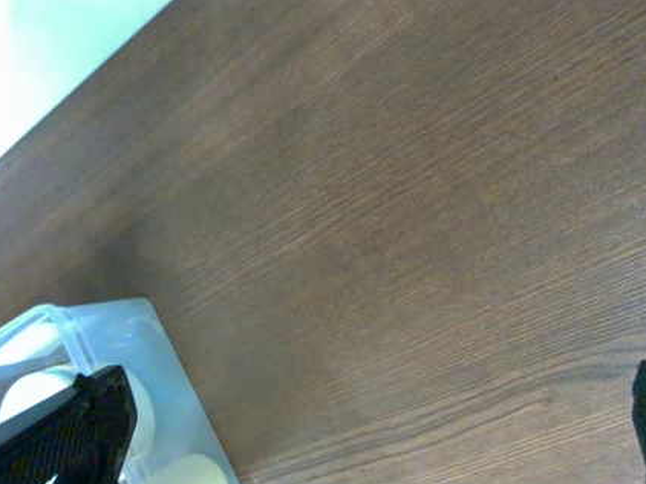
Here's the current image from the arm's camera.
[request] Need the left-right offset of the container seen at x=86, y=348 wrt the fingertips.
A) 8.2 in to the right
B) 8.2 in to the left
[reply] B) 8.2 in to the left
[request] How far away along the pointing direction is the container from the gripper fingertips?
A) 8.3 in
B) 12.2 in
[reply] A) 8.3 in
